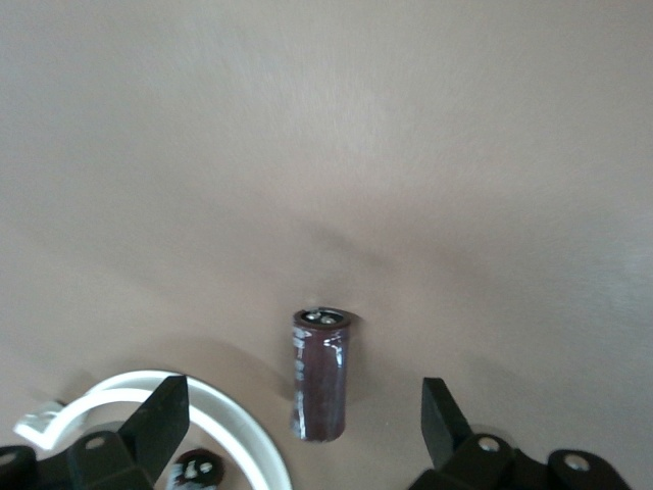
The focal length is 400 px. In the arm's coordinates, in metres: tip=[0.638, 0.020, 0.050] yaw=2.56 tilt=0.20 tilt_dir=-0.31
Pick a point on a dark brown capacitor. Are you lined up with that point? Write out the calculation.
Dark brown capacitor: pixel (323, 373)
Where the gripper would land: (319, 370)
Gap right in the image ~ 0.002 m
Gap up in the image ~ -0.002 m
Image right, in the arm's axes = (cos(yaw), sin(yaw)) = (cos(2.56), sin(2.56)) = (-0.836, 0.549)
Image up, in the arm's axes = (-sin(yaw), cos(yaw)) = (-0.549, -0.836)
Move = gap right * image right + gap up * image up = 0.002 * (-0.836, 0.549) + (-0.002) * (-0.549, -0.836) = (-0.001, 0.003) m
New position = tip + move = (0.638, 0.020) + (-0.001, 0.003) = (0.637, 0.023) m
Length of the move = sqrt((-0.001)**2 + 0.003**2) = 0.003 m
Lined up (within 0.02 m)? 0.003 < 0.02, so yes
